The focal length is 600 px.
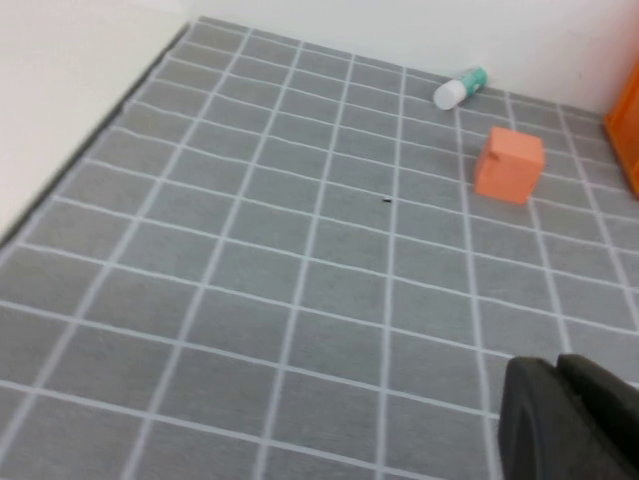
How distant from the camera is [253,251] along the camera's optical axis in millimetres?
347

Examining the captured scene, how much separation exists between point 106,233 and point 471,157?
0.940 ft

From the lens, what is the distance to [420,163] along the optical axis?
0.458 metres

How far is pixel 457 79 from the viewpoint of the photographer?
1.791 ft

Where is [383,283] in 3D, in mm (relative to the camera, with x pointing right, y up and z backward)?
(39, -20, -345)

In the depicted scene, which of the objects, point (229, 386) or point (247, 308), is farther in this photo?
point (247, 308)

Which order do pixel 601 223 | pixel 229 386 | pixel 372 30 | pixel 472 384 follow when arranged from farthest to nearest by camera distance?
1. pixel 372 30
2. pixel 601 223
3. pixel 472 384
4. pixel 229 386

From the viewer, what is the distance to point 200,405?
26.4 cm

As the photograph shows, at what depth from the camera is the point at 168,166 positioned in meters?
0.395

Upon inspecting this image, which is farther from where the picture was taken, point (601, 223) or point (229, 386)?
point (601, 223)

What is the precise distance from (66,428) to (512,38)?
1.652 feet

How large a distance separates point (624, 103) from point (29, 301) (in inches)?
19.62

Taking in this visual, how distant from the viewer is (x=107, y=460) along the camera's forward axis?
0.782 ft

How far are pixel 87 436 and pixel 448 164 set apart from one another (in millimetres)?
325

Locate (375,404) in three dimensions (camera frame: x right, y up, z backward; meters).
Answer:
(0.028, -0.072, -0.280)

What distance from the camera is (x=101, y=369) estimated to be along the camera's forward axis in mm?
269

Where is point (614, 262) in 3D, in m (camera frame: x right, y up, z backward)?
(0.198, -0.010, -0.403)

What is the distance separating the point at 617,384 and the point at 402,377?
20.1cm

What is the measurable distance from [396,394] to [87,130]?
0.918ft

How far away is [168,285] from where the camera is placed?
12.38 inches

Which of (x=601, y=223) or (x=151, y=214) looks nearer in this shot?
(x=151, y=214)

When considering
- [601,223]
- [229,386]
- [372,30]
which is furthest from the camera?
[372,30]

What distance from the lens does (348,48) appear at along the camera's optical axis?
1.954 feet
